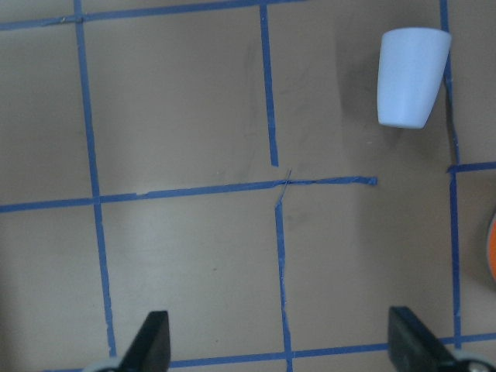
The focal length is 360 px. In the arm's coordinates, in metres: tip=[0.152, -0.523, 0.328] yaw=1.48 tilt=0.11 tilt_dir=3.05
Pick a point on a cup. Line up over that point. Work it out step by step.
Cup: at (410, 76)
Where the gripper would land: (259, 226)
Error right in the image ~ 0.179 m
Error up in the image ~ 0.182 m
Image right, in the arm's axes = (cos(yaw), sin(yaw)) = (cos(1.48), sin(1.48)) = (0.091, 0.996)
Image up, in the arm's axes = (-sin(yaw), cos(yaw)) = (-0.996, 0.091)
Move = error right * image right + error up * image up = 0.179 * (0.091, 0.996) + 0.182 * (-0.996, 0.091) = (-0.165, 0.195) m
Target = tip + move = (0.152, -0.523) + (-0.165, 0.195) = (-0.013, -0.328) m
Distance to move = sqrt((-0.165)**2 + 0.195**2) = 0.255 m
Already lined up (within 0.02 m)? 0.255 >= 0.02, so no
